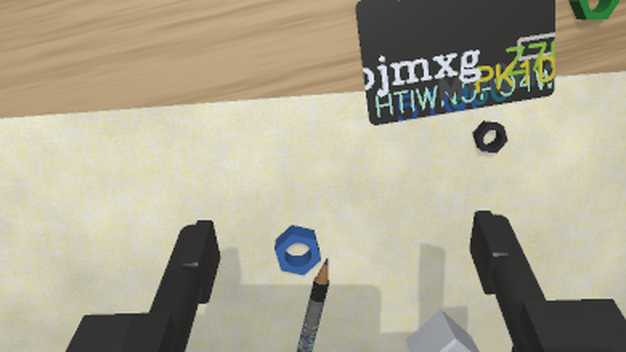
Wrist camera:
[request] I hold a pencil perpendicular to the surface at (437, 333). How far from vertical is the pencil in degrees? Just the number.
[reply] 90
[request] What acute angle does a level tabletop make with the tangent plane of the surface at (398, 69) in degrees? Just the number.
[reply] 0
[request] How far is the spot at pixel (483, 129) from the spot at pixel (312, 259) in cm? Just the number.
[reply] 9.8
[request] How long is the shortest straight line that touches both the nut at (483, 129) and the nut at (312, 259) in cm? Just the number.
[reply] 8.6
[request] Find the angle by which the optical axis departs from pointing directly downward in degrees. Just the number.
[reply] 21
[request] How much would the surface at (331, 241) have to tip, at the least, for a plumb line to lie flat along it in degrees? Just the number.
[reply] 90
